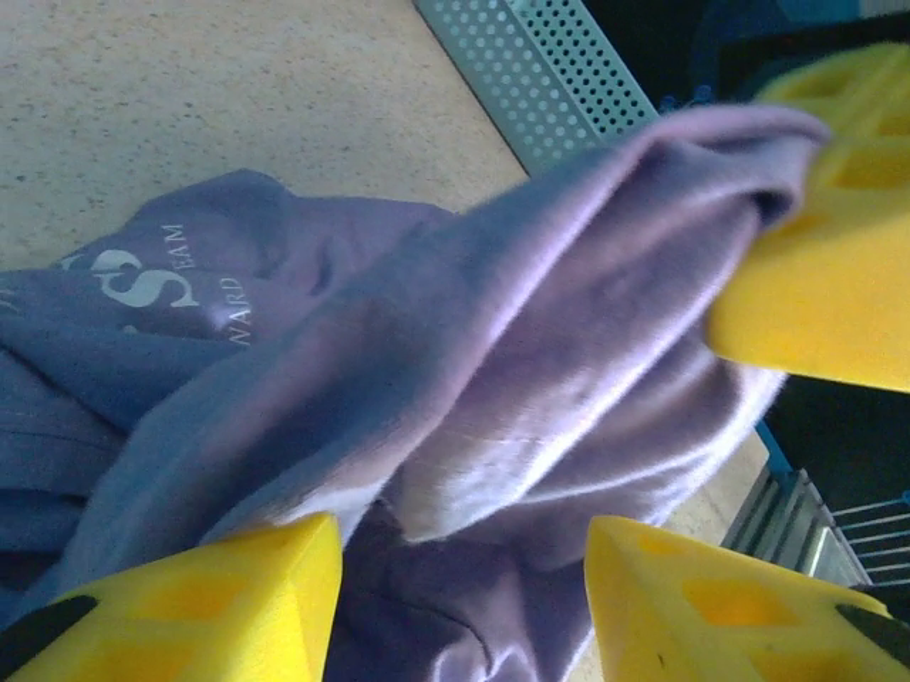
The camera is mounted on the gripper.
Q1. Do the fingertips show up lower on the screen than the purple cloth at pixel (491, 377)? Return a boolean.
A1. true

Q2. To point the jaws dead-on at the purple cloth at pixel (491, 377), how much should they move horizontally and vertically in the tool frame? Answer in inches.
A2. right 0.2; up 1.1

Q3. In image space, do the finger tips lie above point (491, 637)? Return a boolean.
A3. true

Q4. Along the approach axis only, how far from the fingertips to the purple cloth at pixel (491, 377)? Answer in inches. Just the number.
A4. 0.4

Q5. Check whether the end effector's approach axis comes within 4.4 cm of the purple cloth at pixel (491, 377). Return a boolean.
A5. true

